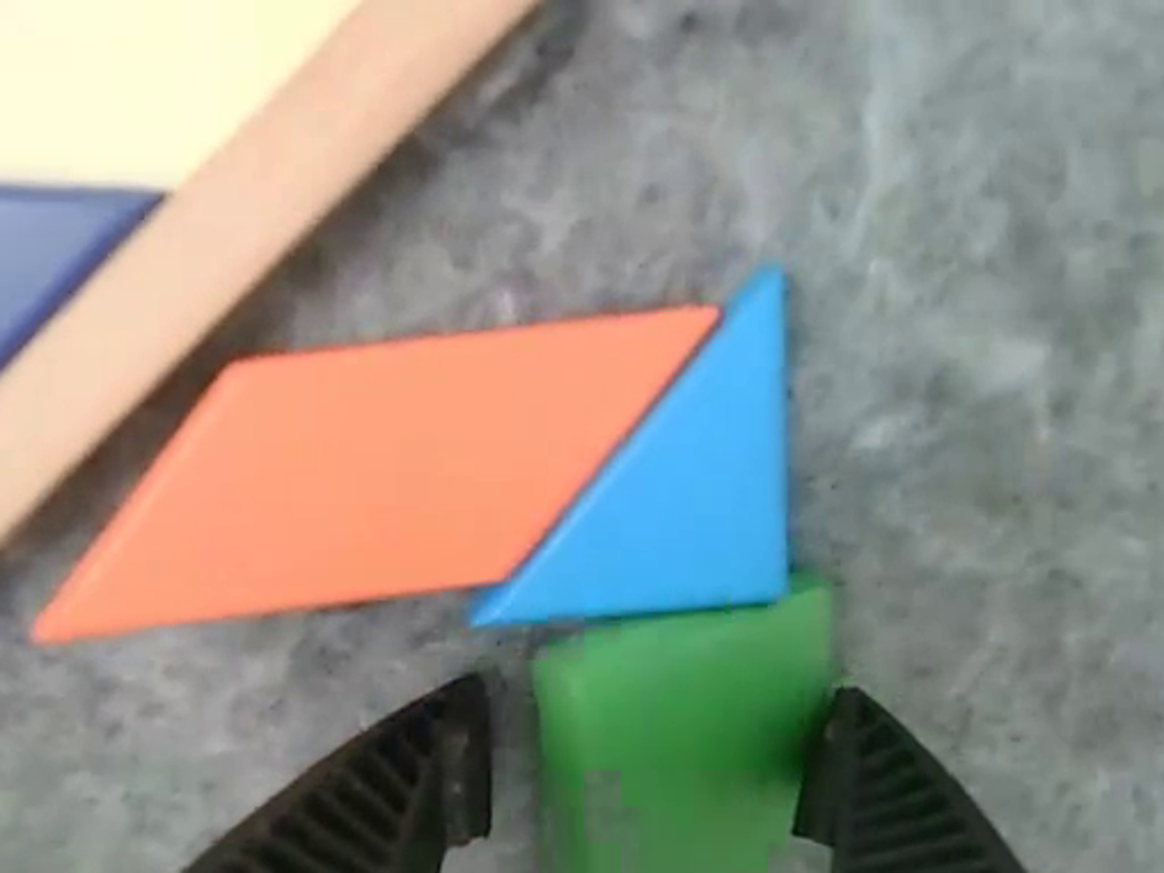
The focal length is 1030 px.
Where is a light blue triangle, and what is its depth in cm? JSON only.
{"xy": [683, 493], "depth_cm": 10.7}
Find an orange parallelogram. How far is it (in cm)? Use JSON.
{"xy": [376, 502], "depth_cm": 10.3}
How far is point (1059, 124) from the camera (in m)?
0.107
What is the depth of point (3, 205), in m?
0.093
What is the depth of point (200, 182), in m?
0.091
